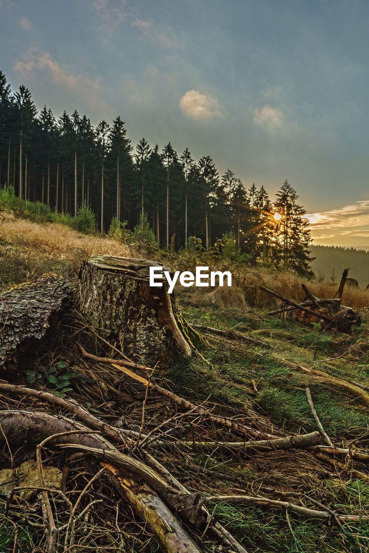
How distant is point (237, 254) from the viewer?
13164mm

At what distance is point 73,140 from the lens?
123 feet

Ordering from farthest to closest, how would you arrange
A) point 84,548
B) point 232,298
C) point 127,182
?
point 127,182, point 232,298, point 84,548

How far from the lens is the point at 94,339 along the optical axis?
2.71m

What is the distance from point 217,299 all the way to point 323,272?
21.9 ft

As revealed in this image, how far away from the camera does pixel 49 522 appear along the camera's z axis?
108cm

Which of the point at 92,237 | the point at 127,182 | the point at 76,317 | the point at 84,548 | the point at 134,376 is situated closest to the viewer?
the point at 84,548

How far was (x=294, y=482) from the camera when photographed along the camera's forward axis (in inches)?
61.7

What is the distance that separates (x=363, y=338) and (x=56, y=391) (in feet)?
16.5

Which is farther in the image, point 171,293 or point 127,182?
point 127,182

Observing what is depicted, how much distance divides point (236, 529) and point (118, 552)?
1.61 feet

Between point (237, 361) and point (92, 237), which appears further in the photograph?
point (92, 237)

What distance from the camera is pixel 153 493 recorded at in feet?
4.00

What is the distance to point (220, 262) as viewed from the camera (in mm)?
10469

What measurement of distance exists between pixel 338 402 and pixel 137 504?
83.1 inches

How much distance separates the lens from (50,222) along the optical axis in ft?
72.5

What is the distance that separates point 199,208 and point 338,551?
40343mm

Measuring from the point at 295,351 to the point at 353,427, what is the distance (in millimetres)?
1963

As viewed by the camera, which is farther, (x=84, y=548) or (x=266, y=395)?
(x=266, y=395)

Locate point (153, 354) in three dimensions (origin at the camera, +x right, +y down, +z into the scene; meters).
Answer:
(-0.29, 0.73, 2.71)

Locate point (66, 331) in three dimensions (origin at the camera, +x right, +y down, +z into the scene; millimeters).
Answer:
(-1088, 508, 2676)

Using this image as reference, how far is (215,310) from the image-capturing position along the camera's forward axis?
665cm

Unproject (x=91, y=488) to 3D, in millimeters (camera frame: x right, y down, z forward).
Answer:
(-421, 958, 1309)
